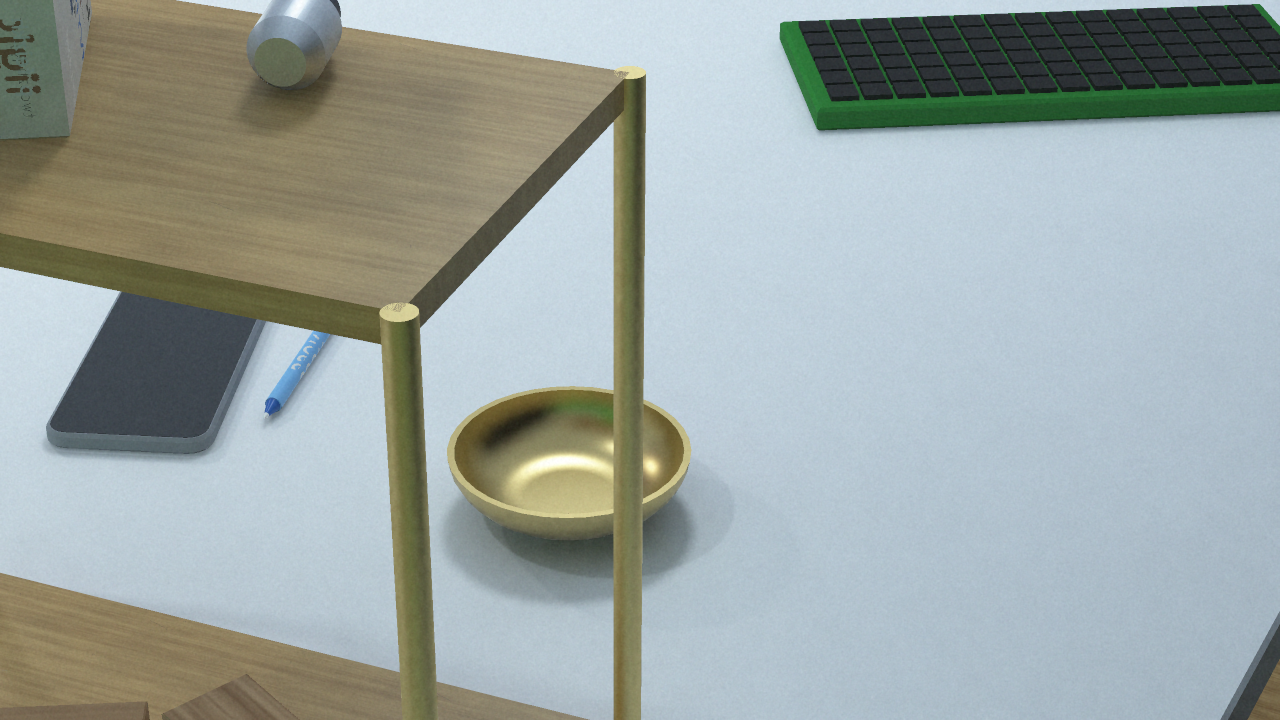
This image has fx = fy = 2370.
- the plug located at x=294, y=41 depth value: 70 cm
- the phone located at x=155, y=378 depth estimate: 108 cm
- straight-line distance the bowl located at x=559, y=461 to the point at x=48, y=566: 22 cm
- the point at x=107, y=393 z-depth: 107 cm
- camera proximity the point at x=48, y=566 vs the point at x=117, y=305: The point at x=48, y=566
